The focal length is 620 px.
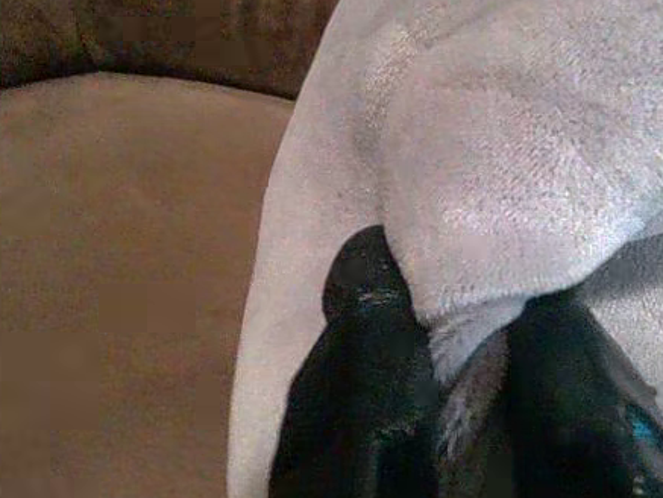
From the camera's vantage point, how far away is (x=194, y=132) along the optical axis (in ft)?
1.806

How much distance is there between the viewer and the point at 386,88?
0.325 feet

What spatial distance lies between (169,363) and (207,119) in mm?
236

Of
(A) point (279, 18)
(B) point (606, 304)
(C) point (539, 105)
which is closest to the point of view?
(C) point (539, 105)

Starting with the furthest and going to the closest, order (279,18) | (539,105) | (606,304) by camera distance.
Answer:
(279,18)
(606,304)
(539,105)

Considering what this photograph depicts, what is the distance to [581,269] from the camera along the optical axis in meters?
0.061

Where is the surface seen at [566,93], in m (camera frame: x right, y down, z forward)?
(0.024, -0.016, 0.061)

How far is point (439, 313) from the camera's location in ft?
0.216

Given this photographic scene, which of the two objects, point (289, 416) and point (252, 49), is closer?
point (289, 416)

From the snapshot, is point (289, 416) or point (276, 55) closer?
point (289, 416)

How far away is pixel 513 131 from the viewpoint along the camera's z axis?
0.064 m

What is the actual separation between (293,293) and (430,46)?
51mm

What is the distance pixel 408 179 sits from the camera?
0.075 metres

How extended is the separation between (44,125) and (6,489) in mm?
291

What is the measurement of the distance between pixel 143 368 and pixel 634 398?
1.298 feet

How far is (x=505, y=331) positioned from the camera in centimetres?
6.9

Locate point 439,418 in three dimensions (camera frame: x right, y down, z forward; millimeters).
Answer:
(12, 19, 70)

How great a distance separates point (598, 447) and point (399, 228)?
0.031 meters

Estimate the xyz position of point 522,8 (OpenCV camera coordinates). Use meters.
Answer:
(0.023, -0.029, 0.070)

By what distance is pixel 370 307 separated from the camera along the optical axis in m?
0.067

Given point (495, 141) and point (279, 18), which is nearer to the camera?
point (495, 141)

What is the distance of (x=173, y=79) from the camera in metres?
0.590

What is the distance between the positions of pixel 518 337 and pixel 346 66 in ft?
0.223
